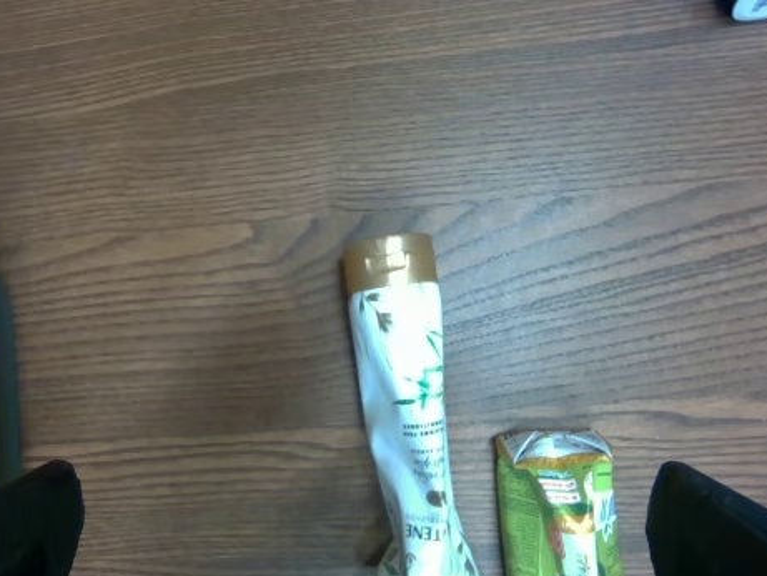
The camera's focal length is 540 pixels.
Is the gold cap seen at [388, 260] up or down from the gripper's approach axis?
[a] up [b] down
[b] down
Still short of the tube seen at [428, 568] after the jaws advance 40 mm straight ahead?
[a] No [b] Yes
[b] Yes
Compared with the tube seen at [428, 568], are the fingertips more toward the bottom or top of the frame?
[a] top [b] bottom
[a] top
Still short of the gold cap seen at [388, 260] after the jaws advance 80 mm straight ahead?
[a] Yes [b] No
[a] Yes
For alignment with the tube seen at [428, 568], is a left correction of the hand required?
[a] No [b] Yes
[a] No
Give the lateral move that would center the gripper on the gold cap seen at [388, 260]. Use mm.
Right 17 mm.
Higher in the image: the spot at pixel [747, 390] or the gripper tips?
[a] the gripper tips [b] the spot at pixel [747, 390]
[b] the spot at pixel [747, 390]
